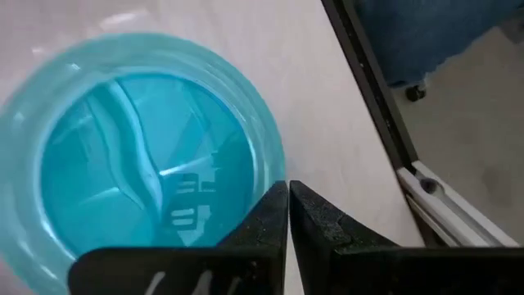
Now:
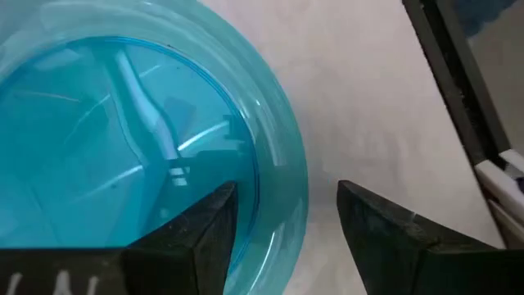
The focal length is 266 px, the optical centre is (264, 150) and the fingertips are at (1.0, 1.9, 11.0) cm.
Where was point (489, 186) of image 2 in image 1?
[405, 186]
